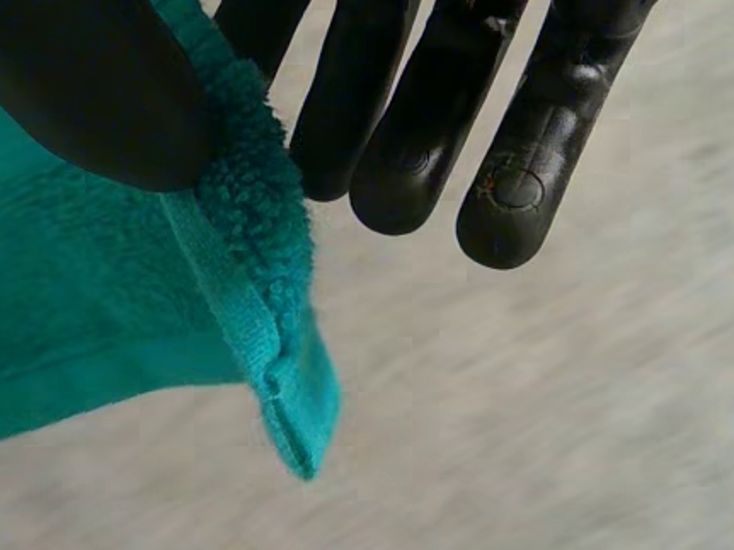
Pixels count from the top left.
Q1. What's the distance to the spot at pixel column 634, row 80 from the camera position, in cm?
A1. 65.6cm

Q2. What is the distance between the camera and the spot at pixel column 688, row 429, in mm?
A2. 678mm

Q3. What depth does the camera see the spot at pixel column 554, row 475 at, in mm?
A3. 651mm

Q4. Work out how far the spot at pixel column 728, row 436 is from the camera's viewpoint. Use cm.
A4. 68.7cm

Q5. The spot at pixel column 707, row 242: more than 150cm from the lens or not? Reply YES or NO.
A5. NO

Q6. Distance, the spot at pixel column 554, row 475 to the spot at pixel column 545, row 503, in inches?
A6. 1.0in

